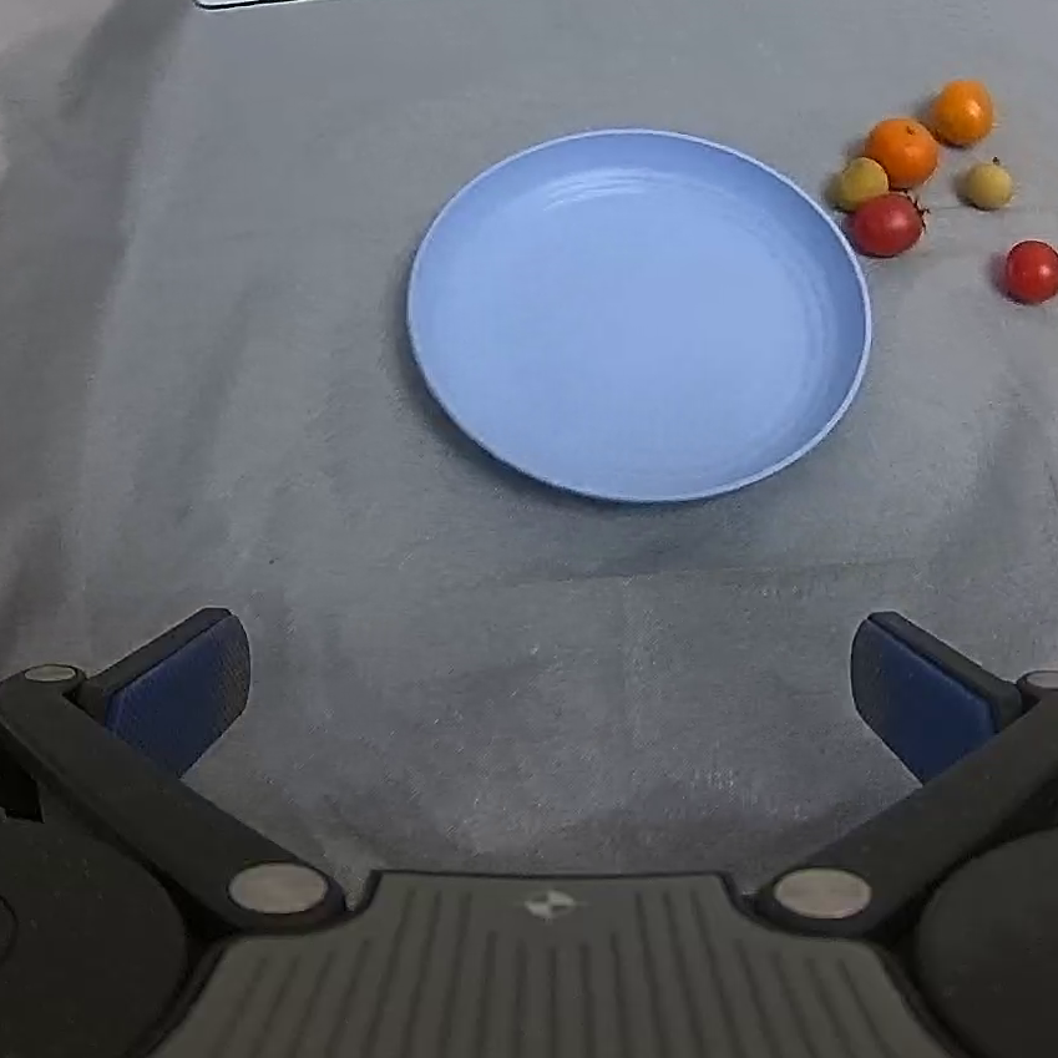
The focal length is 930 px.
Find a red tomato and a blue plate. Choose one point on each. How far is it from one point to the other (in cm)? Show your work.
Red tomato: at (1036, 274), depth ~ 39.9 cm
Blue plate: at (634, 313), depth ~ 39.6 cm
Offset in the image plane ~ 19.7 cm
Depth offset = 39.9 - 39.6 = 0.3 cm
Distance = sqrt(offset in the image plane**2 + depth offset**2) = sqrt(19.7**2 + 0.3**2) = 19.7 cm
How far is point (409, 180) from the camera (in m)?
0.454
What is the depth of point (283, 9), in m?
0.532
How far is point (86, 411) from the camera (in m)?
0.376
